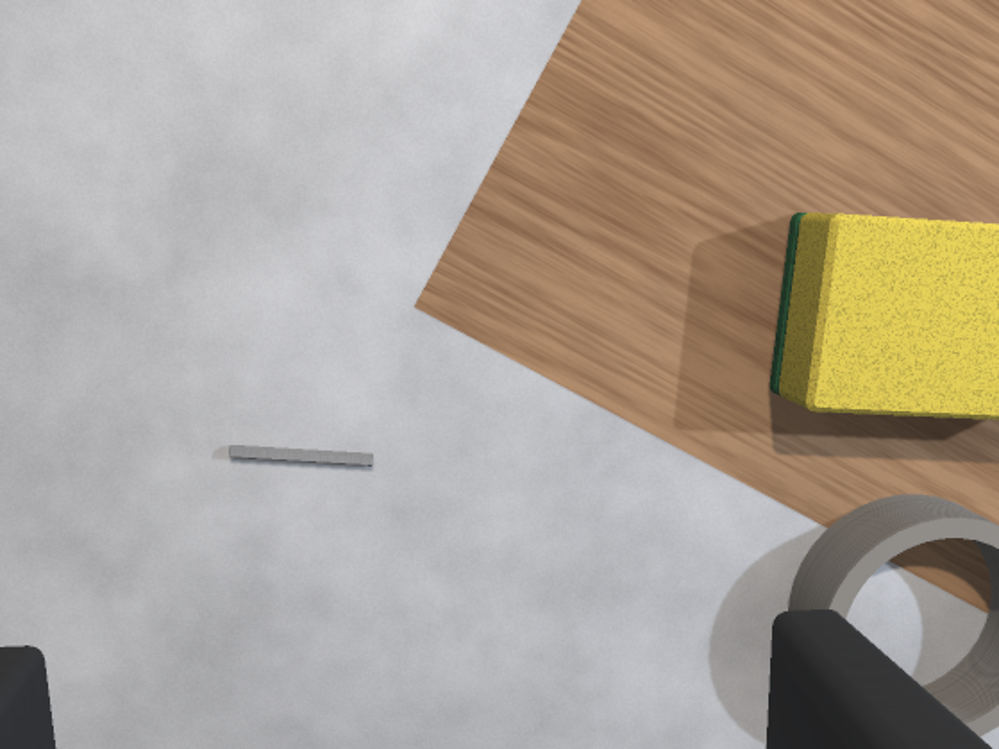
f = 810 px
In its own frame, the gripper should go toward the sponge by 16.3 centimetres right and 1.9 centimetres up.
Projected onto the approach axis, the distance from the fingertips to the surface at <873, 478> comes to 19.9 centimetres.
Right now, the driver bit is 19.4 centimetres from the gripper tips.
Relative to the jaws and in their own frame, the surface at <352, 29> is 1.7 centimetres left, 11.4 centimetres up and 19.7 centimetres forward.
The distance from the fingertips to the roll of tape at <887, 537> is 25.3 centimetres.
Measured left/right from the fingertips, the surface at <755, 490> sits 13.4 centimetres right.
